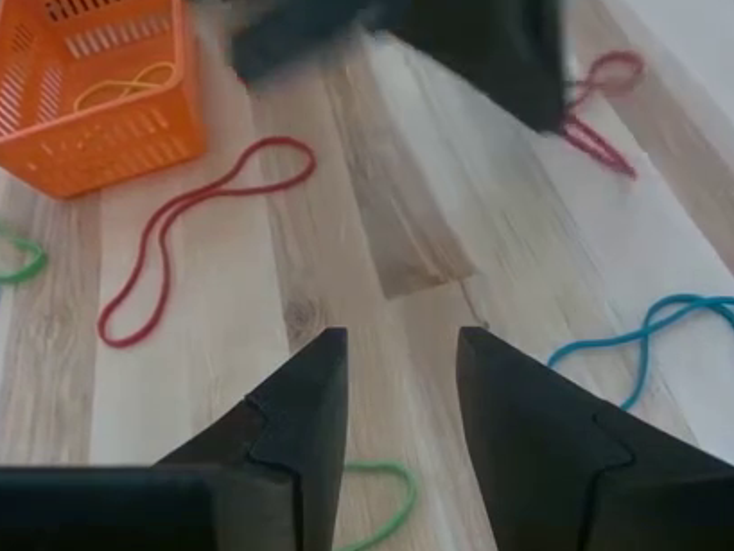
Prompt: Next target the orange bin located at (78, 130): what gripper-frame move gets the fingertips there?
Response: Left 13.9 cm, up 1.3 cm and forward 18.1 cm

